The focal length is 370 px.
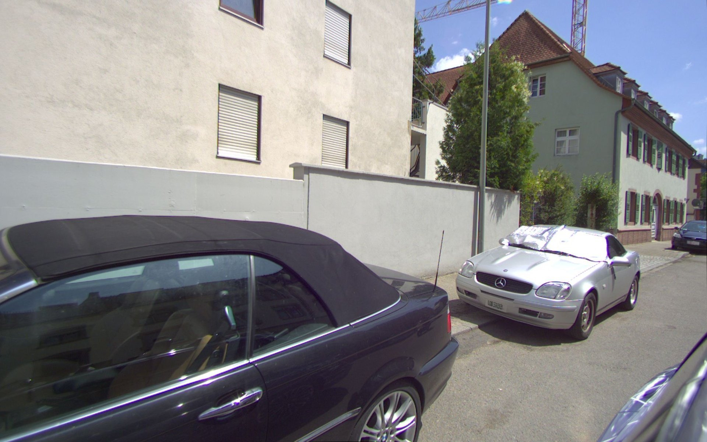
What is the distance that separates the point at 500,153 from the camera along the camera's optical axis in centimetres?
958

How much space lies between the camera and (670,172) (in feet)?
81.7

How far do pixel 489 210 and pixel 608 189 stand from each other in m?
10.1

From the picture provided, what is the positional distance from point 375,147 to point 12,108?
757 cm

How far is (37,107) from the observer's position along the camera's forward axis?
4.97 metres

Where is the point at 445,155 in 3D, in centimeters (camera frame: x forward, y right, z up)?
(1074, 284, 174)

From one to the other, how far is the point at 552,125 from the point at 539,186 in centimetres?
1097

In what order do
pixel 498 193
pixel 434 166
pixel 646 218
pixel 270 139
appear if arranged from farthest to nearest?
pixel 646 218 → pixel 434 166 → pixel 498 193 → pixel 270 139

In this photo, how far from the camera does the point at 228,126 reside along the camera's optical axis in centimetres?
710

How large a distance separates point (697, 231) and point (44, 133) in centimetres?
2423

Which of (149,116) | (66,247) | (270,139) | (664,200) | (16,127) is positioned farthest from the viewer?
(664,200)

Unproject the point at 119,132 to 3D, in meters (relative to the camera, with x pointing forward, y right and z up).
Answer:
(5.71, -3.58, 1.26)

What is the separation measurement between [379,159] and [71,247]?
9.52 meters

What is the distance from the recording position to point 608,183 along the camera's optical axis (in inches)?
609

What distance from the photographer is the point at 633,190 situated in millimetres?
19690

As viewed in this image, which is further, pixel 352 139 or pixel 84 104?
pixel 352 139

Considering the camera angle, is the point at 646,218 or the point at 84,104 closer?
the point at 84,104

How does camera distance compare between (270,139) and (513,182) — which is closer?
(270,139)

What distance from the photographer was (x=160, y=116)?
6.14 metres

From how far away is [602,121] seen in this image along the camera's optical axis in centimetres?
1863

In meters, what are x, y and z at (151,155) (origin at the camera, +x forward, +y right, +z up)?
(6.06, -3.26, 0.97)

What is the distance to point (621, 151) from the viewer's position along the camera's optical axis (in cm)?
1813

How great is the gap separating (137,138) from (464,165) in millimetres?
7831
